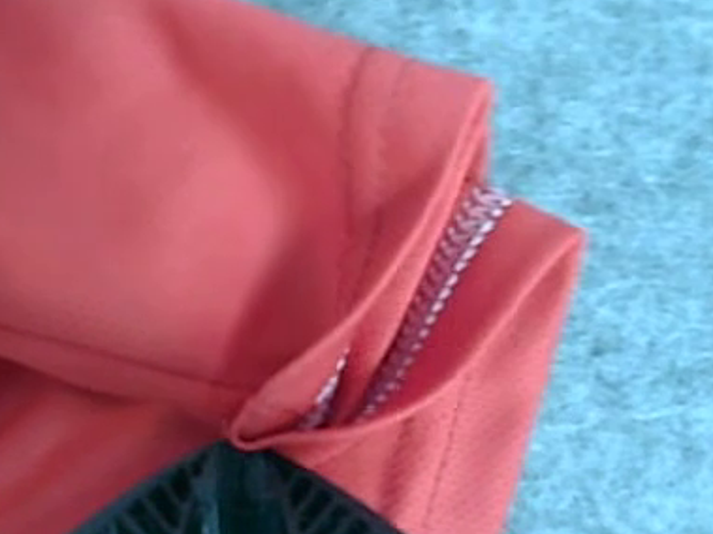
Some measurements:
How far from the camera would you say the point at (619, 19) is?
around 14.6 centimeters
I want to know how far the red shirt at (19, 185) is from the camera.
around 12.6 centimeters
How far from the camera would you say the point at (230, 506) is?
around 11.9 centimeters
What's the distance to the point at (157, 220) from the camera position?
around 12.6 centimeters
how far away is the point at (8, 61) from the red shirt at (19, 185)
around 1.9 centimeters
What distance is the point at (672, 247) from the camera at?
around 14.1 centimeters
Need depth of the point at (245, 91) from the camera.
around 12.9 centimeters
